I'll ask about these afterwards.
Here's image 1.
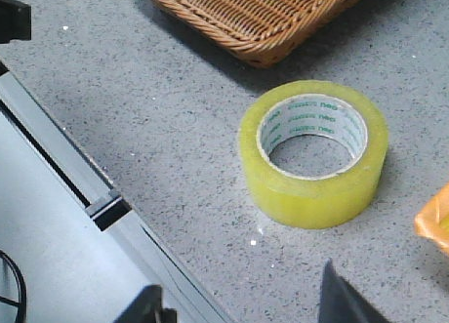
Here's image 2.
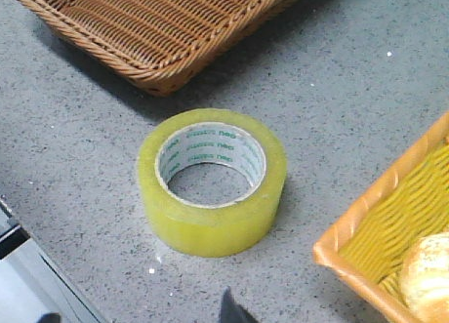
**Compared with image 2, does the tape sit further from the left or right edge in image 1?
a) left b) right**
a

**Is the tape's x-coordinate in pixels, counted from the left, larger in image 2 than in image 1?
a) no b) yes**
a

